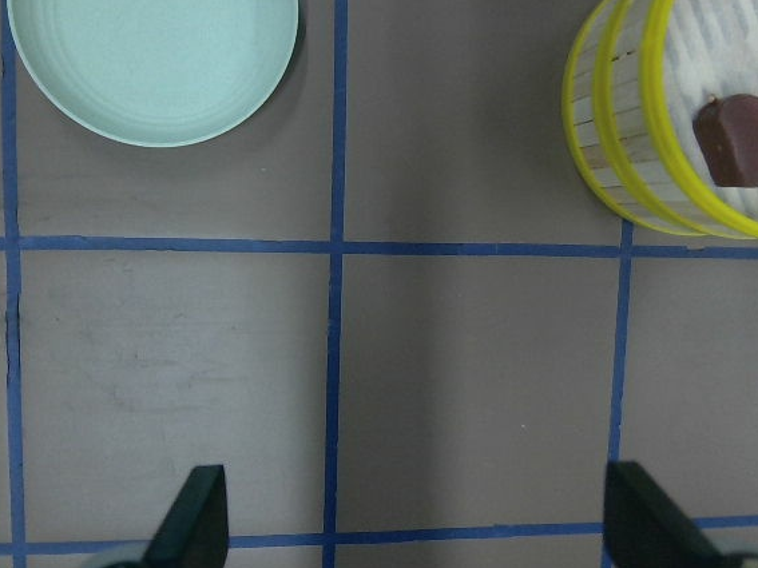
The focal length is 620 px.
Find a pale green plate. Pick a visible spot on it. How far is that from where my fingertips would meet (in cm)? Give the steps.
Where the fingertips would meet: at (411, 478), depth ≈ 16.0 cm
Pale green plate: at (155, 36), depth ≈ 45.7 cm
Ahead = object depth − fingertip depth = 45.7 − 16.0 = 29.7 cm
Right of the fingertips ≈ -16.7 cm
Down from the fingertips ≈ -21.8 cm
Total distance = √(ahead² + right² + down²) = √(29.7² + (-16.7)² + (-21.8)²) = 40.5 cm
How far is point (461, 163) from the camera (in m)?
0.492
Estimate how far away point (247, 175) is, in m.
0.475
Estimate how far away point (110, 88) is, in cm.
45.5
